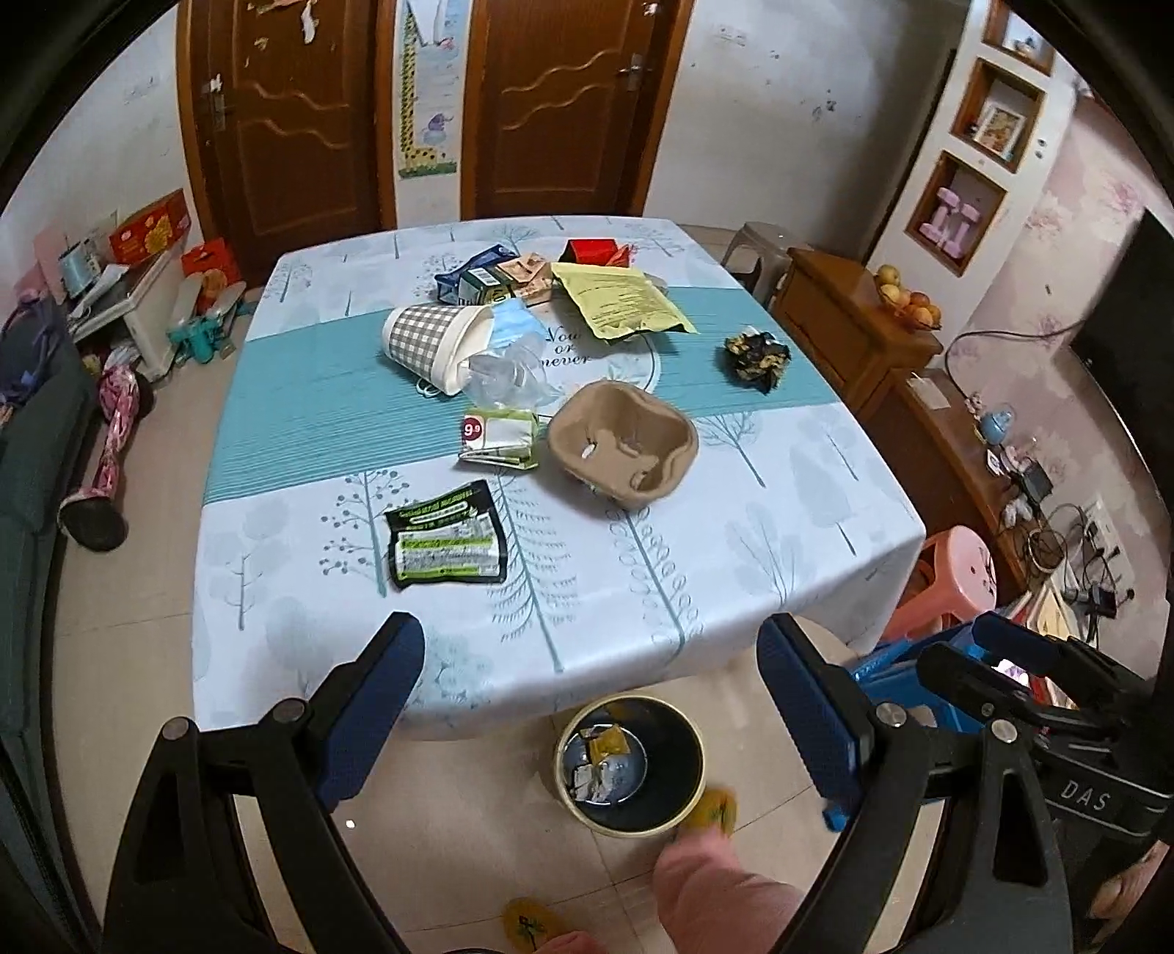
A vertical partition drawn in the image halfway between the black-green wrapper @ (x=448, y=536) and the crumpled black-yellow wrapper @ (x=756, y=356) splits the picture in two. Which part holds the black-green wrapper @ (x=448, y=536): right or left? left
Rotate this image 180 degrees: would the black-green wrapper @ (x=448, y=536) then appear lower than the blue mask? no
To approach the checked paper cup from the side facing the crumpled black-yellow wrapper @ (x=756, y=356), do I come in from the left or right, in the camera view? right
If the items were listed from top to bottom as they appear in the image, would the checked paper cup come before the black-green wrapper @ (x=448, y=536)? yes
